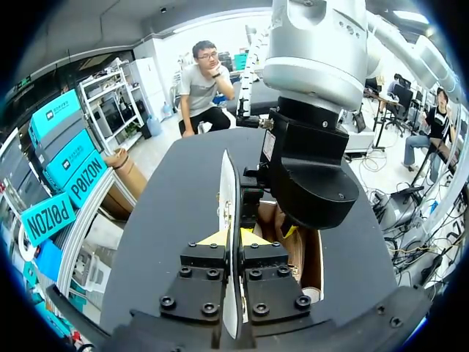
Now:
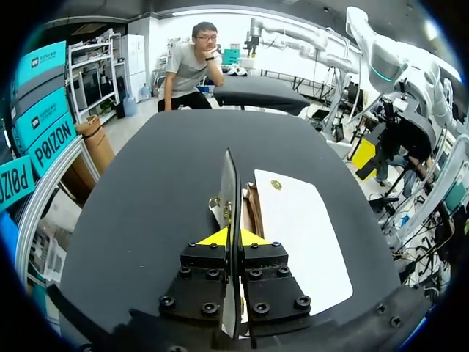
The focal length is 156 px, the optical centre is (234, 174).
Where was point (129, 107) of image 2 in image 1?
[153, 127]
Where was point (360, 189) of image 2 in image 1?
[364, 193]
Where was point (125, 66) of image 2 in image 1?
[141, 89]
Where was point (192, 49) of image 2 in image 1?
[198, 69]
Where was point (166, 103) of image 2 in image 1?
[186, 124]
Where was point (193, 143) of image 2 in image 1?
[206, 169]
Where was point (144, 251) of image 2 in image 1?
[170, 261]
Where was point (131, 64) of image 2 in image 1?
[146, 86]
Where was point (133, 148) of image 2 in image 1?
[158, 179]
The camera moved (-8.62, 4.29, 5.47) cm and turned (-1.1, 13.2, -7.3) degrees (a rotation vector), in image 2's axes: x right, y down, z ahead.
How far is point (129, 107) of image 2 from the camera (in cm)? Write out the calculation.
Same point in image 1: (153, 127)
Lens distortion: too large to triangulate
Depth ≈ 257.6 cm
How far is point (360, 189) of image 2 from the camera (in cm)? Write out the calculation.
Same point in image 1: (364, 193)
Lens distortion: too large to triangulate
Depth ≈ 32.4 cm
